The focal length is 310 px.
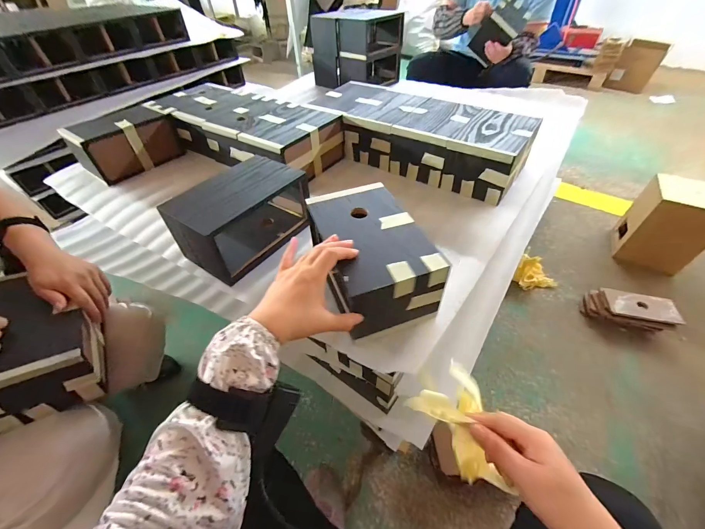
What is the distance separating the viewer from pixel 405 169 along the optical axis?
728 millimetres

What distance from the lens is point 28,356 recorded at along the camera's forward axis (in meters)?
0.430

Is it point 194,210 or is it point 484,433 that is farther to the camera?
point 194,210

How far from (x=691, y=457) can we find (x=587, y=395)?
21.6cm

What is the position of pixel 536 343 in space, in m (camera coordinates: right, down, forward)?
(0.628, 0.270, 1.043)

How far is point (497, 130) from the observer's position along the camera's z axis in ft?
2.115

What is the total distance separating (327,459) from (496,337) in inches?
25.04

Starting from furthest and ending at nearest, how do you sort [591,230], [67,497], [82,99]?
1. [591,230]
2. [82,99]
3. [67,497]

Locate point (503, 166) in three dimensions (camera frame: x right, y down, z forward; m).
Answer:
(0.293, -0.189, 0.593)

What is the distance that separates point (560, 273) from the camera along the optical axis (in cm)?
117.5

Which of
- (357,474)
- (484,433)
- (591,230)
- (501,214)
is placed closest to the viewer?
(484,433)

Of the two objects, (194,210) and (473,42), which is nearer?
(194,210)

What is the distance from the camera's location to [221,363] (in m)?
0.284

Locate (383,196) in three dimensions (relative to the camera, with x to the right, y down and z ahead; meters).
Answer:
(0.050, -0.112, 0.500)

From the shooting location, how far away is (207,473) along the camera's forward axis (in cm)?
25.8

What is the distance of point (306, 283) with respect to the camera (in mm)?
338

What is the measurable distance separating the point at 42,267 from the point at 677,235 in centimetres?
172.1

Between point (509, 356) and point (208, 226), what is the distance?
3.304 ft

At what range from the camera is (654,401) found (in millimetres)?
837

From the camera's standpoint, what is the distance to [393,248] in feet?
1.304

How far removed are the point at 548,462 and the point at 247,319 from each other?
31.4 centimetres

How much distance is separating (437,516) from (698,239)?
4.060 ft

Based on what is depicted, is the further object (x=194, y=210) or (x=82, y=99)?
(x=82, y=99)
